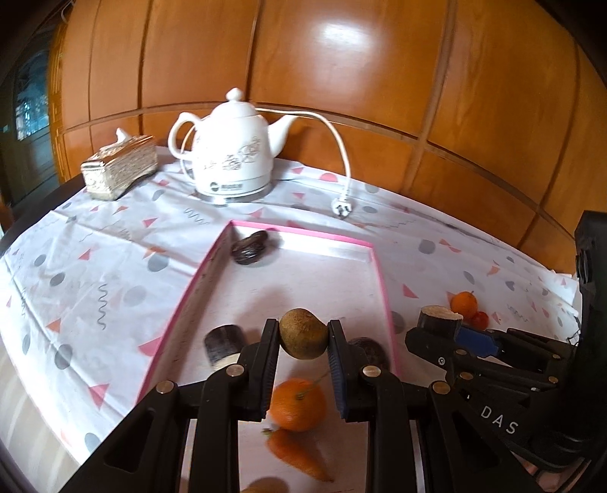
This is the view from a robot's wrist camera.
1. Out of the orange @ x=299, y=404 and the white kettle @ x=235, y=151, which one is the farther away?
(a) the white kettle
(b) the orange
a
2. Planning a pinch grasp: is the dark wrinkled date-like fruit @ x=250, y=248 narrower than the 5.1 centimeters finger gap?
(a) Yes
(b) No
a
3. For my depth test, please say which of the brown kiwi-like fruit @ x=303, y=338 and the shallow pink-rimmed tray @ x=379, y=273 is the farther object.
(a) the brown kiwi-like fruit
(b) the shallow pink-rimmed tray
b
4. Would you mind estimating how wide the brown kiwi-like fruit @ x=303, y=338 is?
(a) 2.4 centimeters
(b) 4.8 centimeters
a
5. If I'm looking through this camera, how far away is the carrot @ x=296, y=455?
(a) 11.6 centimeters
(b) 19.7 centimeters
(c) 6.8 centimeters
a
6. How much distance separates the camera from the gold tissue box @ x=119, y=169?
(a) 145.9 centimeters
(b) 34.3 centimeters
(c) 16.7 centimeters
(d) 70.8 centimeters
b
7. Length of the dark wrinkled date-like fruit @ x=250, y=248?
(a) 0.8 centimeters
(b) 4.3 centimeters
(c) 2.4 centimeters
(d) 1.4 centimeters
b
